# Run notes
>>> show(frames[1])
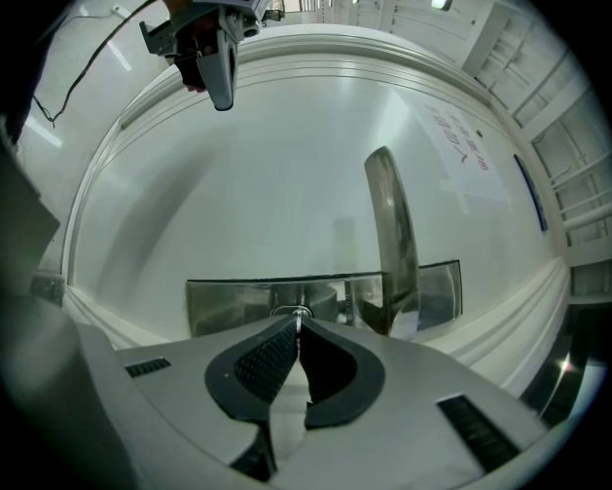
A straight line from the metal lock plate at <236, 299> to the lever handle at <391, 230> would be 15.4 cm long.
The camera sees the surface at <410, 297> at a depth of 7.5 cm.
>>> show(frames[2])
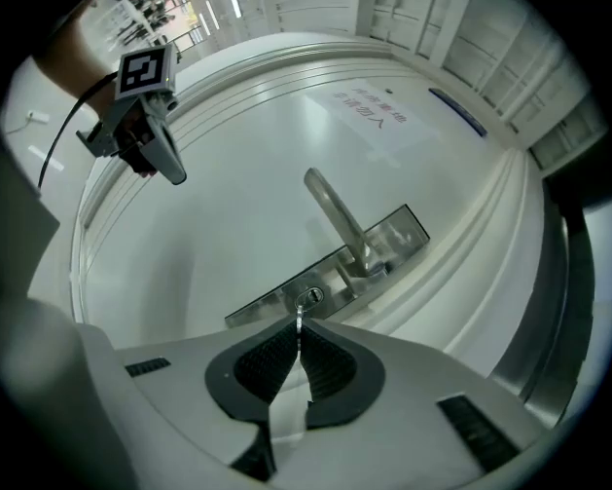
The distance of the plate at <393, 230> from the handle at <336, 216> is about 11.2 cm.
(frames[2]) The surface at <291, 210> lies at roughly 22.5 cm from the camera.
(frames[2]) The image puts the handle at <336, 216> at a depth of 15.0 cm.
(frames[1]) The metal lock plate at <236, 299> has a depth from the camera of 14.0 cm.
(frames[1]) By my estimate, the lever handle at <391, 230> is 8.8 cm from the camera.
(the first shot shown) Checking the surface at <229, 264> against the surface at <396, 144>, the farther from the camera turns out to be the surface at <396, 144>.
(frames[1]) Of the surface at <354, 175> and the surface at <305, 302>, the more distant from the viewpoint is the surface at <354, 175>.
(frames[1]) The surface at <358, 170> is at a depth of 17.1 cm.
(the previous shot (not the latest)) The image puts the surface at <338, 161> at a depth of 17.5 cm.
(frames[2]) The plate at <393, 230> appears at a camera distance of 20.1 cm.
